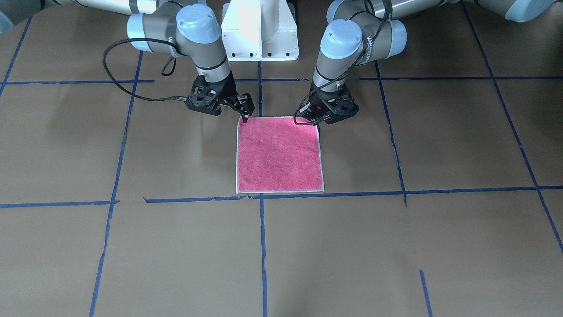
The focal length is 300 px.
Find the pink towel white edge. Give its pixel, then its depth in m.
(275, 154), 0.893 m
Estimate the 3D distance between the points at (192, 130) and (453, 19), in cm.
104.3
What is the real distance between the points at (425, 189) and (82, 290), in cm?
92.2
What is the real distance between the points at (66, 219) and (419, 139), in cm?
101.5
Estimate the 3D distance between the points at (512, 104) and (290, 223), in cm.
84.5
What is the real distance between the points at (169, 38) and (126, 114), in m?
0.404
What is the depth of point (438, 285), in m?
0.756
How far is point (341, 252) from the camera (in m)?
0.782
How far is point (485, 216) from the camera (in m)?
0.842
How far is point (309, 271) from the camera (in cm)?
75.8
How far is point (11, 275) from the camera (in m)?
0.727
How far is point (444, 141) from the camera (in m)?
0.931
